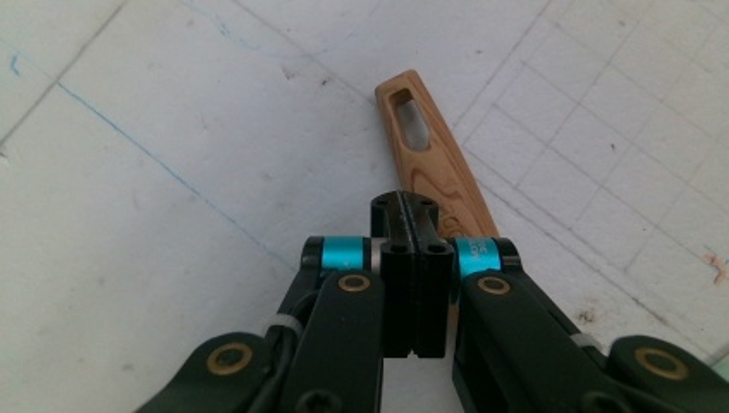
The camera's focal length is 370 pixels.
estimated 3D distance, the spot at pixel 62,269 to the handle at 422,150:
13 cm.
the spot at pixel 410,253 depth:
7 cm.
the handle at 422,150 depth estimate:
12 cm.
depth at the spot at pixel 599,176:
13 cm.
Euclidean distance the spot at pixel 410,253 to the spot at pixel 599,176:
10 cm.
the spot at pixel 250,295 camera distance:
13 cm.
